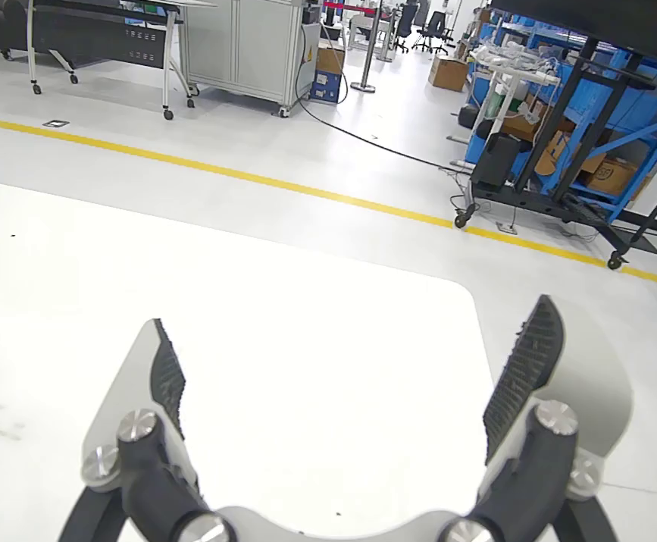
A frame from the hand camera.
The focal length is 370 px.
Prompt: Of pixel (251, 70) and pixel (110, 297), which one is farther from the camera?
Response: pixel (251, 70)

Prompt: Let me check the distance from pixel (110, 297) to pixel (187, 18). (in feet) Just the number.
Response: 11.0

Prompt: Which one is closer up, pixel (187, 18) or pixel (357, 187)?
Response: pixel (357, 187)

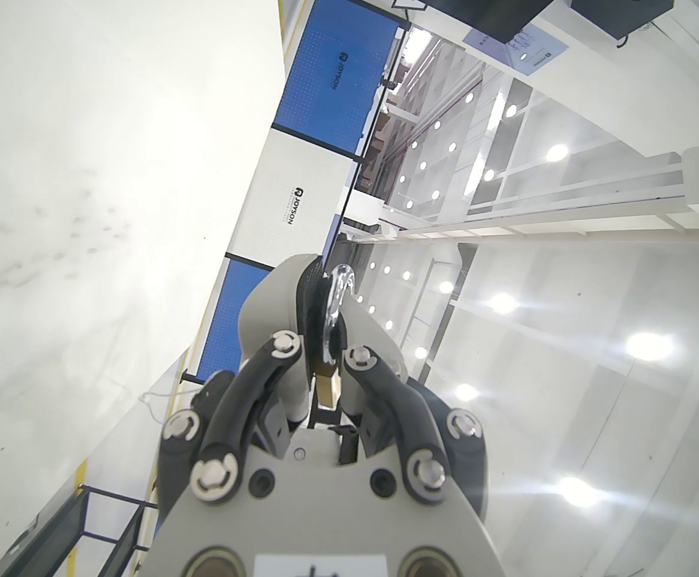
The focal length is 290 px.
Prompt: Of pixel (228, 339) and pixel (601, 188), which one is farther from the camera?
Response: pixel (601, 188)

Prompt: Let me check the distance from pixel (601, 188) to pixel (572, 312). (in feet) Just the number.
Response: 5.7

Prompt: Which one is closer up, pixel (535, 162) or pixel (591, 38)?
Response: pixel (591, 38)

